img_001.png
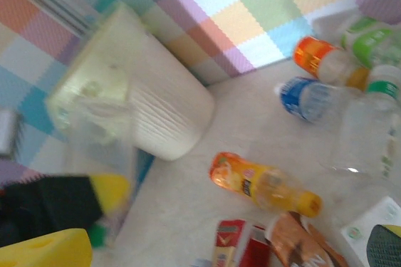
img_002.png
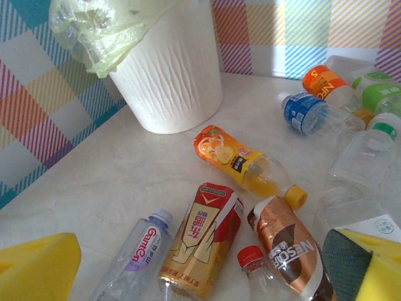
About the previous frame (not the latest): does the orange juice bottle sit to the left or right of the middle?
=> Right.
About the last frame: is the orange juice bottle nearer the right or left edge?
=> Right.
